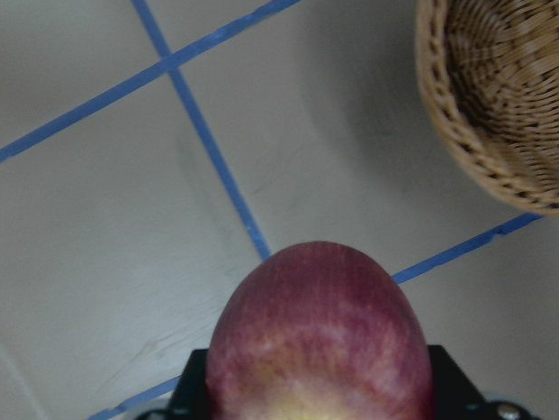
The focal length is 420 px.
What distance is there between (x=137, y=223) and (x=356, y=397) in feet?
0.893

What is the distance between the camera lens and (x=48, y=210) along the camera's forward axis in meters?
0.345

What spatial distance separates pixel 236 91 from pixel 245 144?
0.135 ft

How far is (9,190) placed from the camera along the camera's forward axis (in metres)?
0.343

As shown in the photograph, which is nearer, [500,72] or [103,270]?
[500,72]

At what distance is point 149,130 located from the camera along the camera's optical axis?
333mm

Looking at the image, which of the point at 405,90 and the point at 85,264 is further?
the point at 85,264

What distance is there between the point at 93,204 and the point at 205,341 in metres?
0.149

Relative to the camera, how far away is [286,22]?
317 millimetres

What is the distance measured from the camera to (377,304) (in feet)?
0.413

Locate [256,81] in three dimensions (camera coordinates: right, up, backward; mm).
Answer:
(-17, 99, -325)

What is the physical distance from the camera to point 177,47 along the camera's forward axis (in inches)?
12.66

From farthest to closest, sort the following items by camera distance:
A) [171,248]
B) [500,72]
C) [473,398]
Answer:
[171,248]
[500,72]
[473,398]

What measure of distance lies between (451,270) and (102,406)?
32.9cm

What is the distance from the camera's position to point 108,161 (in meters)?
0.337

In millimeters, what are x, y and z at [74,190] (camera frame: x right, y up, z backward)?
(-167, 16, -342)

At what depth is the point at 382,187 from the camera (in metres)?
0.337

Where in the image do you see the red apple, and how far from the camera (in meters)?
[320, 340], 0.117 meters
